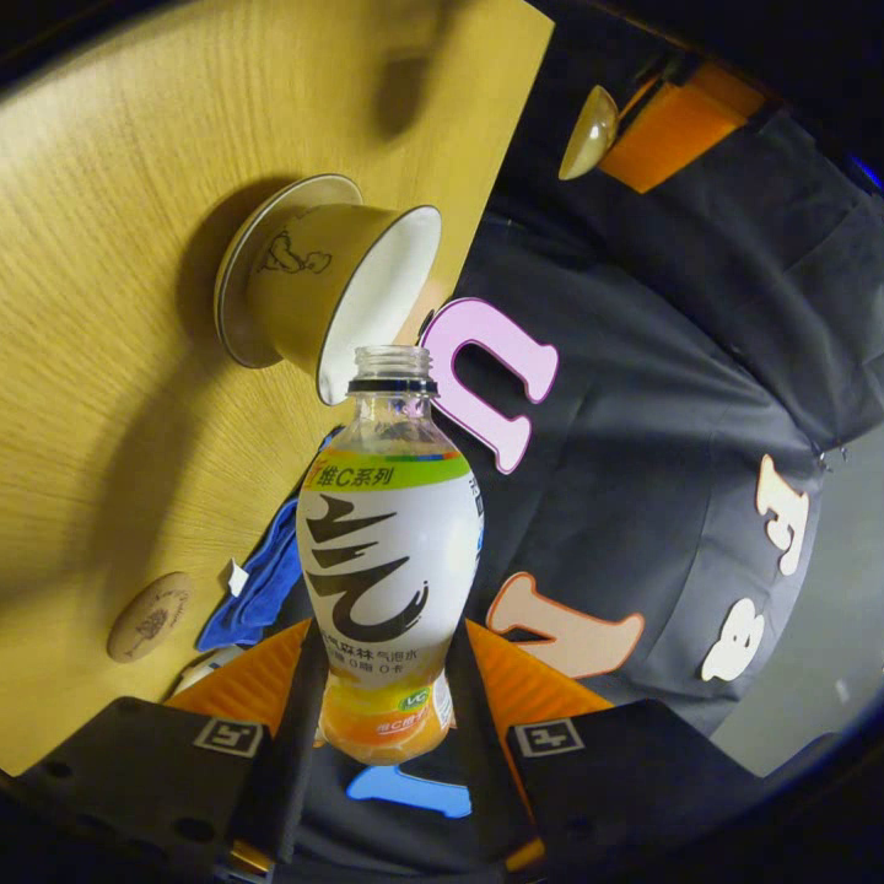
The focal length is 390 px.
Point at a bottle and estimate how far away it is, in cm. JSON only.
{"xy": [387, 499], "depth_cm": 9.4}
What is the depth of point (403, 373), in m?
0.108
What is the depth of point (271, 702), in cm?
7.8
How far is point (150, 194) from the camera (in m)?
0.062
